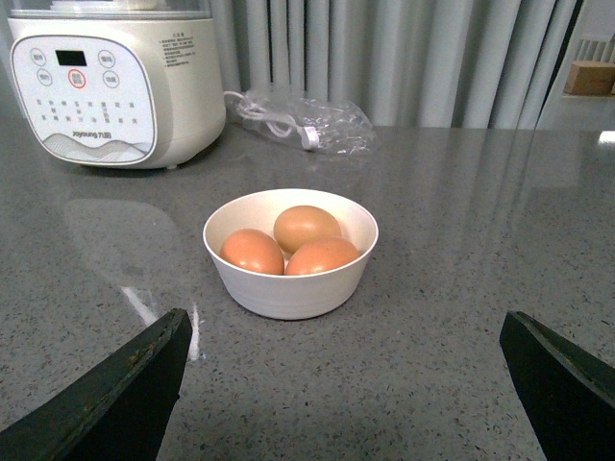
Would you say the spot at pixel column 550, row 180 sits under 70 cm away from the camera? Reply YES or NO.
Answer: YES.
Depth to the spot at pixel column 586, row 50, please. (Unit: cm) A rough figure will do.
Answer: Approximately 62 cm.
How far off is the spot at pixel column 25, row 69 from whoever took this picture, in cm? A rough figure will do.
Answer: Approximately 39 cm.
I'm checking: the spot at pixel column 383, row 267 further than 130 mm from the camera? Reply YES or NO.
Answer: YES.
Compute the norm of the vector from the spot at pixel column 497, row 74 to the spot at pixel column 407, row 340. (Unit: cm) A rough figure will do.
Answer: Approximately 56 cm.
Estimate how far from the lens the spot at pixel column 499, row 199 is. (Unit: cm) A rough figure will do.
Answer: Approximately 41 cm.
